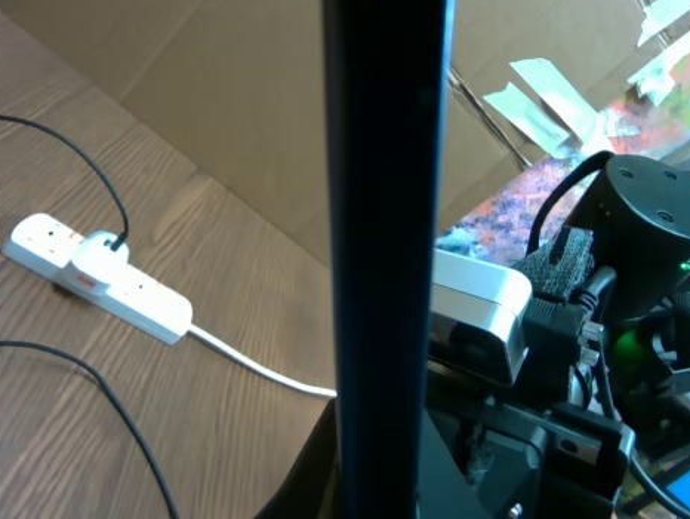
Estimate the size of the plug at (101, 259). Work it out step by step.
Actual span: about 6.4 cm
Opposite edges: (79, 291), (115, 240)
Apparent span = sqrt((115 - 79)^2 + (291 - 240)^2) = 62 px
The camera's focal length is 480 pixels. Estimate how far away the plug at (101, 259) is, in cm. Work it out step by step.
Depth = focal length * actual span / apparent span = 480 * 6.4 / 62 = 49.5 cm
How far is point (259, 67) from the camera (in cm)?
78.8
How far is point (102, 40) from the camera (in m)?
0.75
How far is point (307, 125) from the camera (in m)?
0.84
